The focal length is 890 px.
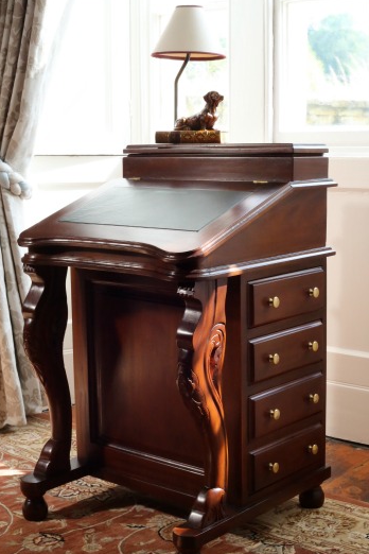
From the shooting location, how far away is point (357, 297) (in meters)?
3.89

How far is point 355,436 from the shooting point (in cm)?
394

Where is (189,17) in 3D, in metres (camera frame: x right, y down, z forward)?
(0.02, -1.00, 3.43)

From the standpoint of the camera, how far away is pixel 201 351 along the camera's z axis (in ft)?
8.72

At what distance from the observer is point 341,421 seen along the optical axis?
13.1ft

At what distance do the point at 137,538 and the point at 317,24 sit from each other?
2.40 m

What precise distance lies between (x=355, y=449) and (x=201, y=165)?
1539 mm

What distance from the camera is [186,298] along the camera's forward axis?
2655 millimetres

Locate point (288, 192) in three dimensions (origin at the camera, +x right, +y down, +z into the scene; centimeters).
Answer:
(34, -27, 288)

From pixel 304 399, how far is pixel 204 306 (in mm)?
672

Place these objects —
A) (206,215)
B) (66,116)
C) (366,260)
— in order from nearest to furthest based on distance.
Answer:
(206,215)
(366,260)
(66,116)

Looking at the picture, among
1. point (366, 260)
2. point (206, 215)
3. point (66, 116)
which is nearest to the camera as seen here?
point (206, 215)

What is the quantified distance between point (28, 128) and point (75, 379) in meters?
1.38

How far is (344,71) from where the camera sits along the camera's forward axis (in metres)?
3.98

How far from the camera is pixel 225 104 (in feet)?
14.7

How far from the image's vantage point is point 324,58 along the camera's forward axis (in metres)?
4.04

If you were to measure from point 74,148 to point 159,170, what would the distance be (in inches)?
57.8

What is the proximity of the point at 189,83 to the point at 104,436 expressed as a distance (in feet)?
6.91

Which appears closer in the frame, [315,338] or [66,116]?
[315,338]

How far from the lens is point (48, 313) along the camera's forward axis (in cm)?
316

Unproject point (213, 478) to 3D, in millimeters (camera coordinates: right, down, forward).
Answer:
(90, 621, 2770)

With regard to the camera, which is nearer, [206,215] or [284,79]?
[206,215]

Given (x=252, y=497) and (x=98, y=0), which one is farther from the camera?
(x=98, y=0)
